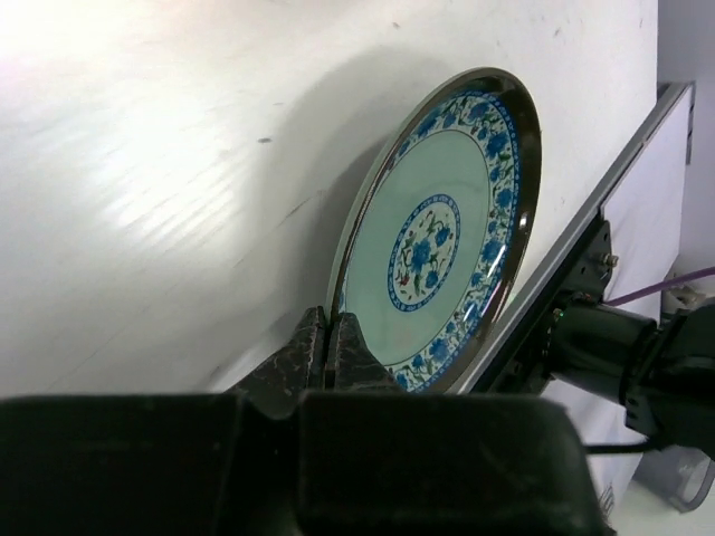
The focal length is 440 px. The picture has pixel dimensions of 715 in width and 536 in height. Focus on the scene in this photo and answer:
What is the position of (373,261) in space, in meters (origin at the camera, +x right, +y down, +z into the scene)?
(0.010, -0.004, 0.177)

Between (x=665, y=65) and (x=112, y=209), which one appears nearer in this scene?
(x=112, y=209)

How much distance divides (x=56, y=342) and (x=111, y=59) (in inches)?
3.09

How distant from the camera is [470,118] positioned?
18.0cm

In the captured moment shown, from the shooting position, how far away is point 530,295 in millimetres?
305

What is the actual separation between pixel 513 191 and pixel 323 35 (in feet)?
0.401

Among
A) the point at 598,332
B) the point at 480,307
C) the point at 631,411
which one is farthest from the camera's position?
the point at 598,332

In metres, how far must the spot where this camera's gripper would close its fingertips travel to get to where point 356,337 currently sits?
0.035

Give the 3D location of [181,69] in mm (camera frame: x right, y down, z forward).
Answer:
(-49, -59, 126)

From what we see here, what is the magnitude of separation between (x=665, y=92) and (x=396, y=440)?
1.722 ft

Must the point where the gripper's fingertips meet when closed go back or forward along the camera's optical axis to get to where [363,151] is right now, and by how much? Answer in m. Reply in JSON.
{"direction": "forward", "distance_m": 0.030}

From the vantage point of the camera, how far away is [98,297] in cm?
12.7

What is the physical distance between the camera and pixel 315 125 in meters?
0.161

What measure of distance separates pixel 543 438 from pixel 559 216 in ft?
1.045

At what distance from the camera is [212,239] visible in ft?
0.476

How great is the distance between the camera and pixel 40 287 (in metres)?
0.116

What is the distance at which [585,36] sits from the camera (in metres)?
0.278

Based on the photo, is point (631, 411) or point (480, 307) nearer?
point (480, 307)

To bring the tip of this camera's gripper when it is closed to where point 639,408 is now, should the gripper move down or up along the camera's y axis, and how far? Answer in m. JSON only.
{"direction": "down", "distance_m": 0.066}

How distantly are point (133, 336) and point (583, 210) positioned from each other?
13.12 inches

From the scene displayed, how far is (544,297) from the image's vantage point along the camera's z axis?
1.029ft

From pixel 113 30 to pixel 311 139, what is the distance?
69 millimetres

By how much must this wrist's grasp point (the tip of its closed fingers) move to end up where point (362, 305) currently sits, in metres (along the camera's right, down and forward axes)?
(0.011, -0.003, 0.031)

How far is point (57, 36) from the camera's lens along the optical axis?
0.106m

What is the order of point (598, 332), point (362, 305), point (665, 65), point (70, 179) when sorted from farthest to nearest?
point (665, 65)
point (598, 332)
point (362, 305)
point (70, 179)

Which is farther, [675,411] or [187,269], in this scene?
[675,411]

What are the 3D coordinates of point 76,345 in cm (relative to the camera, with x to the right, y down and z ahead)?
(-7.9, 2.1, 12.5)
